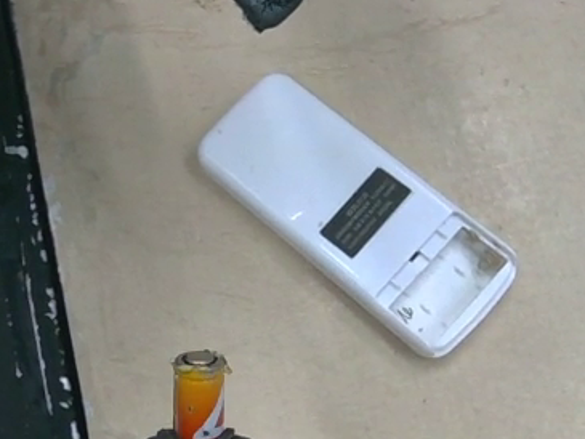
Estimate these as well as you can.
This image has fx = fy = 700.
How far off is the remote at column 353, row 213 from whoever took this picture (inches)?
Depth: 11 in.
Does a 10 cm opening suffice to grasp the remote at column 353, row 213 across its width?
yep
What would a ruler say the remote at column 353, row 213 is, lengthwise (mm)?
Around 132 mm, longest side.
